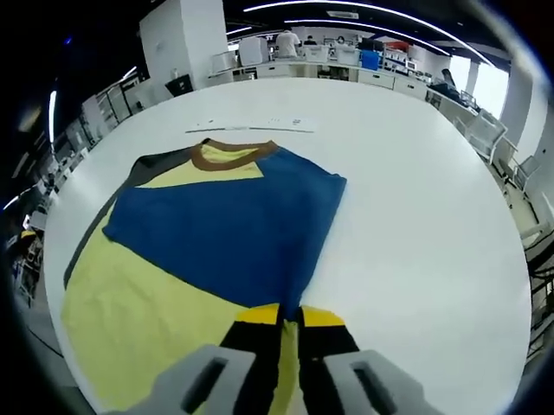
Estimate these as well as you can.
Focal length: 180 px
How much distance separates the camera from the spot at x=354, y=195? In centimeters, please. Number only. 18.3
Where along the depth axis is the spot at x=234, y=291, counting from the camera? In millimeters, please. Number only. 126
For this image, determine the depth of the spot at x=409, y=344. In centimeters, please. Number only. 9.0
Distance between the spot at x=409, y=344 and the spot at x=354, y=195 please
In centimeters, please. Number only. 15.4
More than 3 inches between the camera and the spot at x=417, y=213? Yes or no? Yes
